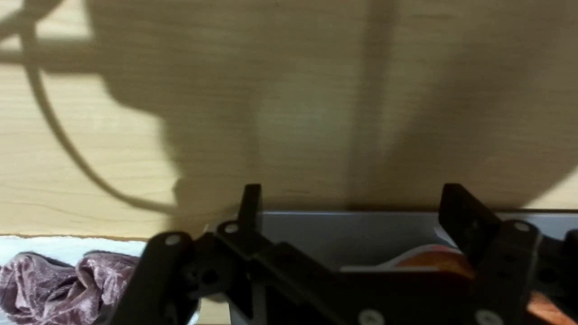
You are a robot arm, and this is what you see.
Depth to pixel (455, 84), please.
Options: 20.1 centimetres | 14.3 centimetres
14.3 centimetres
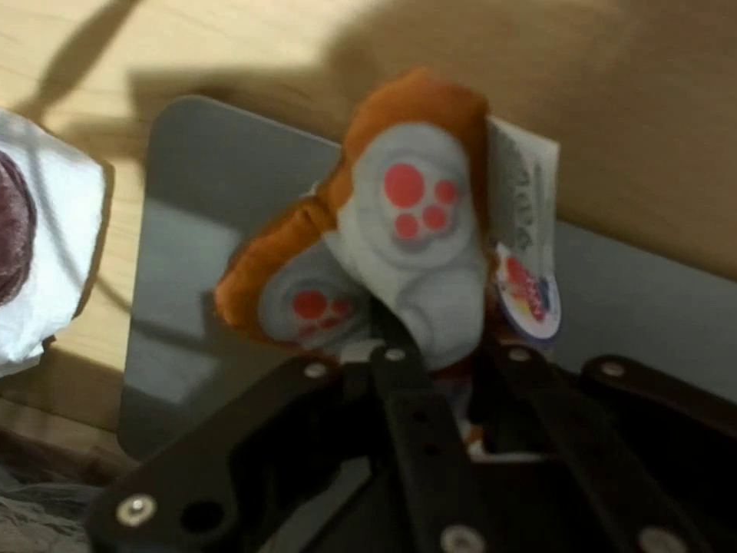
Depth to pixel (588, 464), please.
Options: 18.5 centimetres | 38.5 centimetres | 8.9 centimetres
8.9 centimetres
